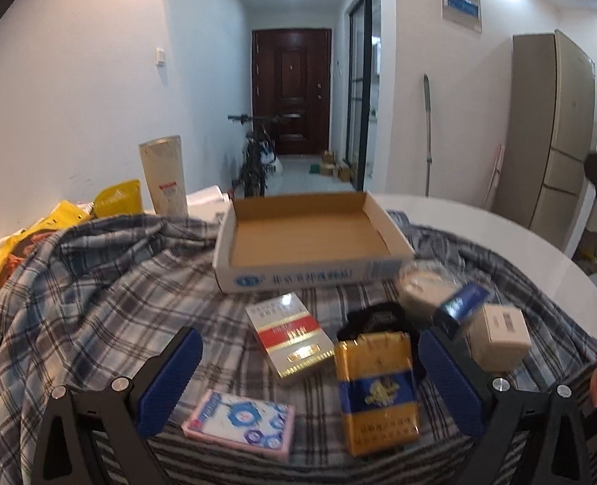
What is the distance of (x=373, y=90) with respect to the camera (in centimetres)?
215.6

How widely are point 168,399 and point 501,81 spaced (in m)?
2.140

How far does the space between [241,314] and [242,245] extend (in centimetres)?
13.7

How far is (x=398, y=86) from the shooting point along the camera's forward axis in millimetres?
1242

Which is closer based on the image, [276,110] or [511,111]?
[511,111]

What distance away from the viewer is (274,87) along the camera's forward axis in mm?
3523

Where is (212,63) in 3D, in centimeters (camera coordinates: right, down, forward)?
(-73.1, -150.0, 171.5)

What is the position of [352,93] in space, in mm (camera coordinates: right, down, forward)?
(599, -1735, 2619)

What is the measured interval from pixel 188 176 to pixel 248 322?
1542mm

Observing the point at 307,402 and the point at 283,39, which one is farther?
the point at 283,39

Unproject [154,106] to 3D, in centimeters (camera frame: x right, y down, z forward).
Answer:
(-71.5, -67.0, 101.0)

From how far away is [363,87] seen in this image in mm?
2136

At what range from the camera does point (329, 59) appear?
3274mm

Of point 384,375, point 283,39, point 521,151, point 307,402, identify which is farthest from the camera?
point 283,39

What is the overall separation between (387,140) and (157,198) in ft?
4.656

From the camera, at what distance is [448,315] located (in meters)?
0.138

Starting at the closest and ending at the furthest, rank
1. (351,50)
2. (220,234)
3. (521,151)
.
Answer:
(220,234) → (521,151) → (351,50)

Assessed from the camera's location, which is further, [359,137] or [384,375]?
[359,137]

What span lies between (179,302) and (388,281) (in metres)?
0.263

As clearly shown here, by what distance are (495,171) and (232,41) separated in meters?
2.825

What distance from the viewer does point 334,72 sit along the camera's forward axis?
3230mm

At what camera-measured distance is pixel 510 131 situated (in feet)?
4.165

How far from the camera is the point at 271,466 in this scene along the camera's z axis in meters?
0.121
